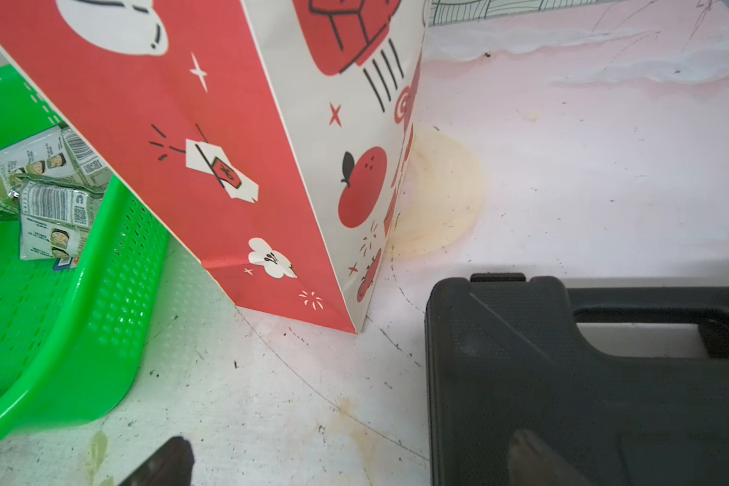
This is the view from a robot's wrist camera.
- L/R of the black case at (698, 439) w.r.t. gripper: Right
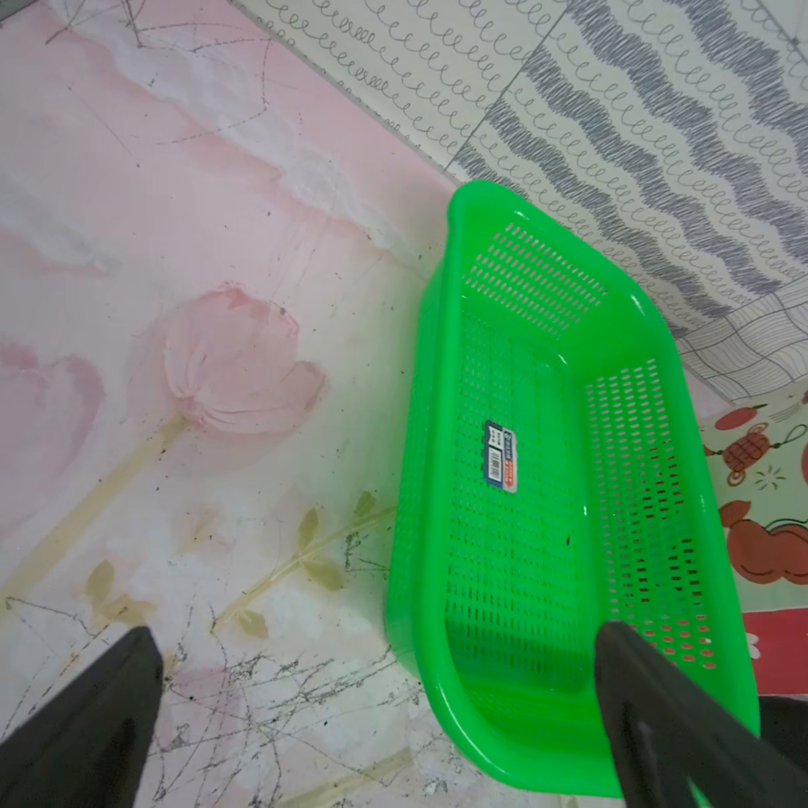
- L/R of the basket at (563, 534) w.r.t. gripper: Right
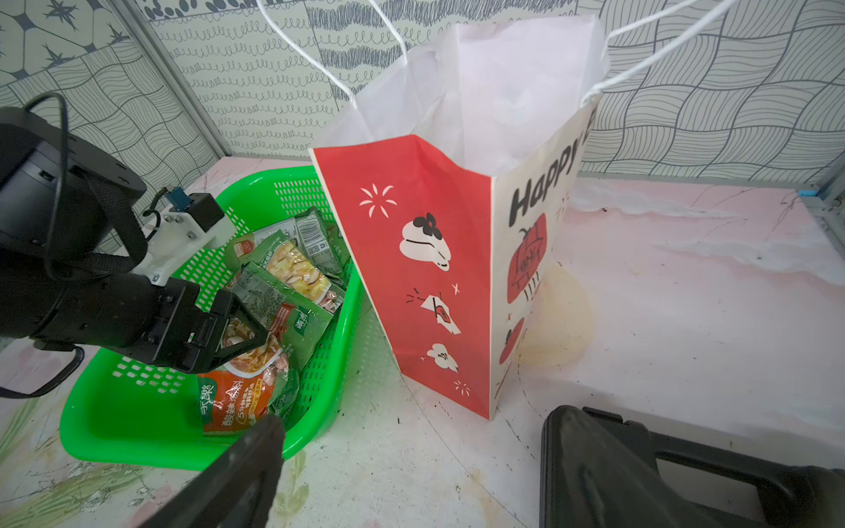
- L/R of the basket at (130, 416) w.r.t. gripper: Left
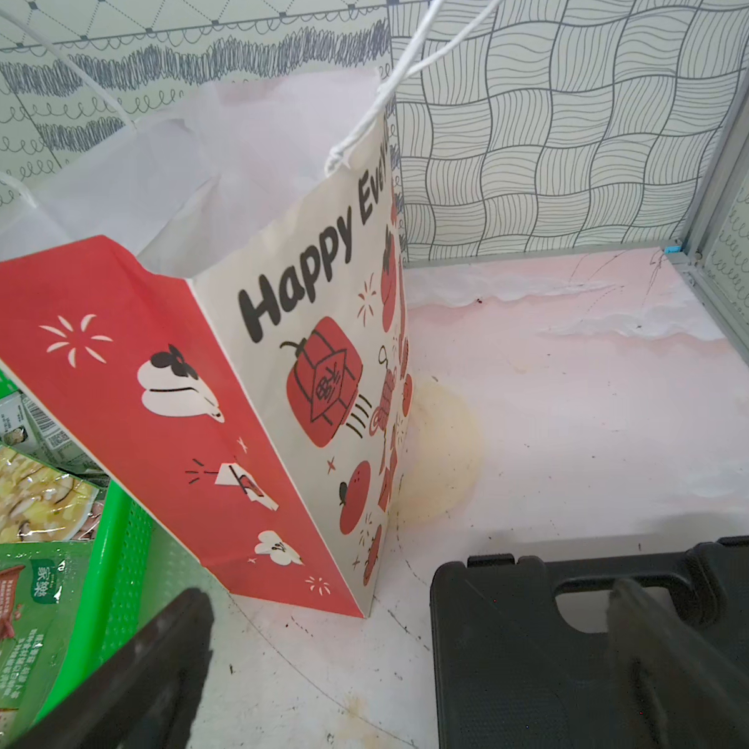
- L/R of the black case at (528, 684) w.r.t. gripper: Right
